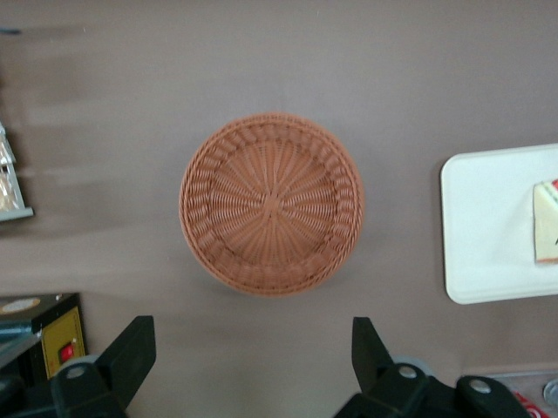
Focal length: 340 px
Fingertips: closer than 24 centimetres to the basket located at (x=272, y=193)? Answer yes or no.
No.
